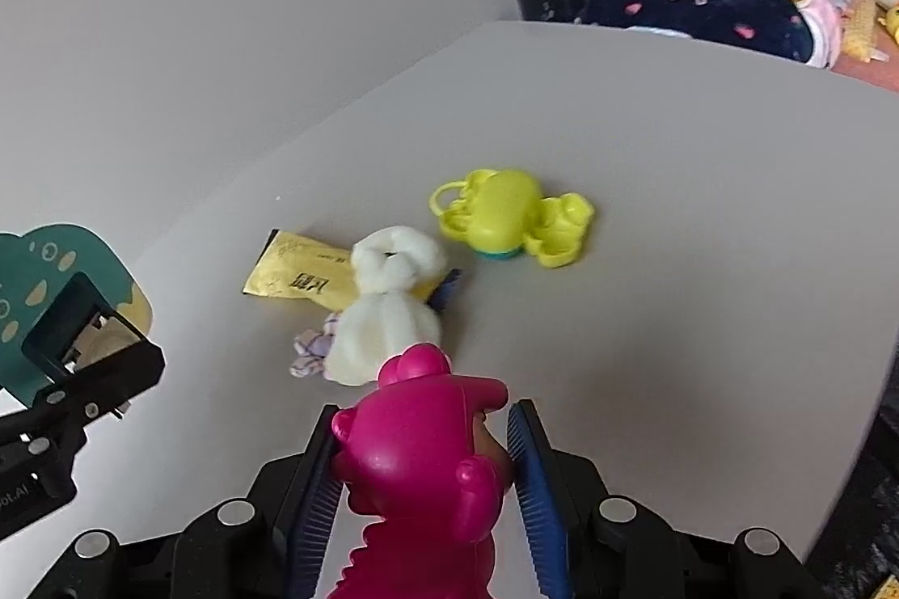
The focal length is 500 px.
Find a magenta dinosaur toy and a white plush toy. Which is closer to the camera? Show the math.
Magenta dinosaur toy: at (419, 478), depth ≈ 9.5 cm
White plush toy: at (387, 309), depth ≈ 19.9 cm
Depths: 9.5 < 19.9
Answer: magenta dinosaur toy
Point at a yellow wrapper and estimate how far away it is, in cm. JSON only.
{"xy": [298, 280], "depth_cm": 26.3}
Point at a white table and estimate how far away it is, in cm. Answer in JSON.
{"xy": [711, 252], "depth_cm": 20.9}
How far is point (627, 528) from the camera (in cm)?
7.1
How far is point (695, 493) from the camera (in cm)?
14.3
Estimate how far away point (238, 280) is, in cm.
32.2
